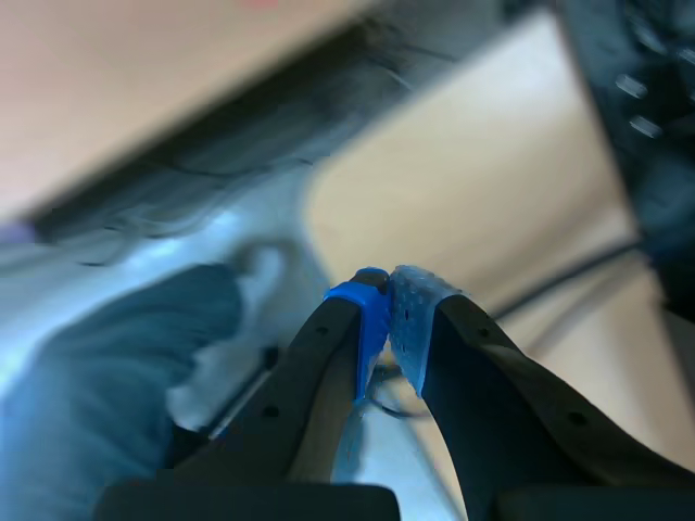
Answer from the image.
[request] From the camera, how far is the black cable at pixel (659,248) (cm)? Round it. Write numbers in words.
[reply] thirty-three centimetres
